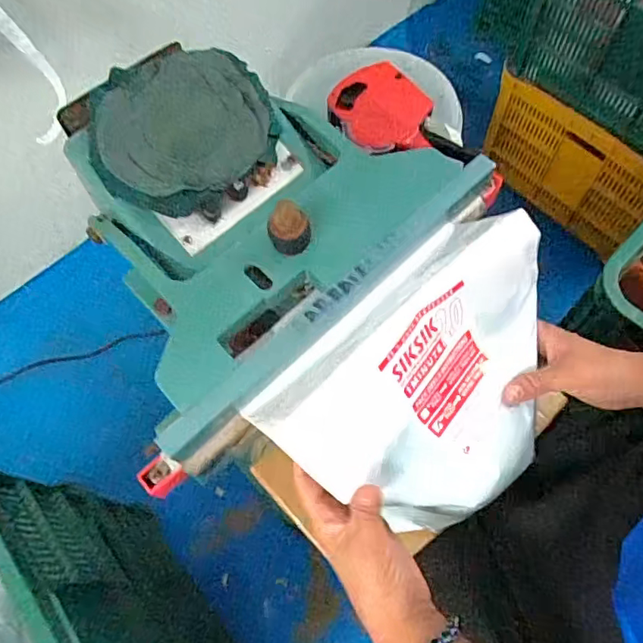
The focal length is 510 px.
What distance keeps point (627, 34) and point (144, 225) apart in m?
0.898

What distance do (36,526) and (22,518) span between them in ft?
0.077

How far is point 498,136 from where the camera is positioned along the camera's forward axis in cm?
121.4

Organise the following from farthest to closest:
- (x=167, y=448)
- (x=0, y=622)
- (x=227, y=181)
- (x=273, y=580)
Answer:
1. (x=273, y=580)
2. (x=0, y=622)
3. (x=227, y=181)
4. (x=167, y=448)

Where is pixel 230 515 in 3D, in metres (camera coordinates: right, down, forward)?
(-0.187, 0.402, 1.058)

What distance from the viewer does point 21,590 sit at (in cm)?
47.3

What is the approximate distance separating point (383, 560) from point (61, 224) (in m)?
1.094

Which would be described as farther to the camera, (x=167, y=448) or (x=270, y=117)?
(x=270, y=117)

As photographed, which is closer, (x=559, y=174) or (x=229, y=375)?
(x=229, y=375)

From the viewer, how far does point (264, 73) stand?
166.5 centimetres

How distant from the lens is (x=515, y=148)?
1.205 m

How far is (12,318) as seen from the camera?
1211 mm

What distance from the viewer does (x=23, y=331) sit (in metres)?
1.229

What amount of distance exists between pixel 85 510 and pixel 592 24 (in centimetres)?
114.8

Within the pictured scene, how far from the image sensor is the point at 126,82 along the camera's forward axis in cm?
44.0

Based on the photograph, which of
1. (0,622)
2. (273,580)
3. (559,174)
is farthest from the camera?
(559,174)

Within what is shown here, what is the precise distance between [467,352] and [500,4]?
1.546 metres

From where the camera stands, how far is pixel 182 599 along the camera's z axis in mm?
830

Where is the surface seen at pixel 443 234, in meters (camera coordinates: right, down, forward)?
(0.112, -0.080, 0.470)

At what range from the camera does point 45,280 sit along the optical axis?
1221 mm

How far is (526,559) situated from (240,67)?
0.489 meters

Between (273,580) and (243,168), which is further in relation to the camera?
(273,580)

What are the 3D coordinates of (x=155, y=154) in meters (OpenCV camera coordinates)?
(-0.136, -0.138, 0.422)
